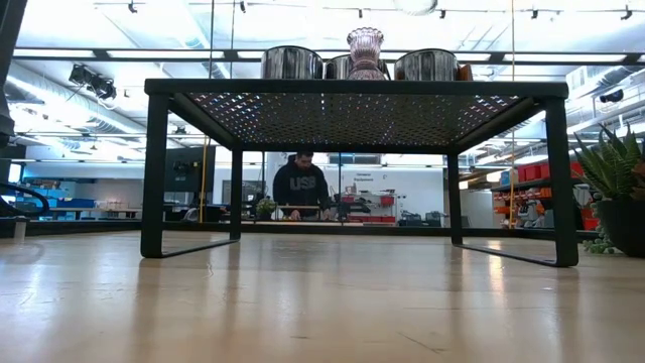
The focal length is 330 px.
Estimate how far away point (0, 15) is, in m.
0.393
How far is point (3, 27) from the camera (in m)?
0.397
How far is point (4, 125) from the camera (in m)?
0.410
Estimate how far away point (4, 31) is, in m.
0.400
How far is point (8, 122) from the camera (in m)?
0.418
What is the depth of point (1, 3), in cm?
39.4
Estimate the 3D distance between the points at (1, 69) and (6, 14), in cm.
6.5
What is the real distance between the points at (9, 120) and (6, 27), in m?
0.112
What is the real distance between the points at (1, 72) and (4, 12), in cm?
7.0
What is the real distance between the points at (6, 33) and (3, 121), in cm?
10.7
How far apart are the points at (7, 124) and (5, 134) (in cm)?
1.5
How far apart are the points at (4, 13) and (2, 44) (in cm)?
3.7
